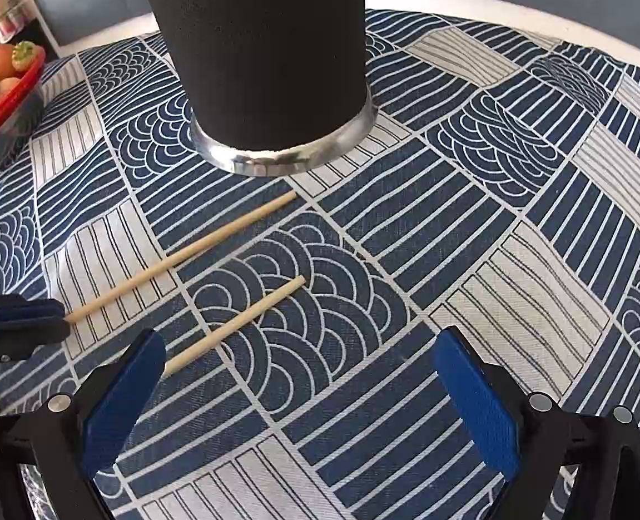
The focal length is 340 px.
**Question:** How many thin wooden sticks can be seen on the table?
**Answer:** Two

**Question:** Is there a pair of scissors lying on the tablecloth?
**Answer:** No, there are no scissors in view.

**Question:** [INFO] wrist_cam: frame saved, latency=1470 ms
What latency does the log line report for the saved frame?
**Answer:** The log line reports a latency of 1470 ms.

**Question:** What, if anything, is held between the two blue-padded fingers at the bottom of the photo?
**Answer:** Nothing

**Question:** Please identify which of the spot at pixel (258, 5) and the point at (109, 220) is nearest the camera.
**Answer:** The spot at pixel (258, 5) is closer.

**Question:** What depth does the camera see the point at (580, 327) at?
**Answer:** It's 12.4 cm away.

**Question:** How much distance separates the camera from the point at (392, 137)?
**Answer:** Approximately 18.1 cm.

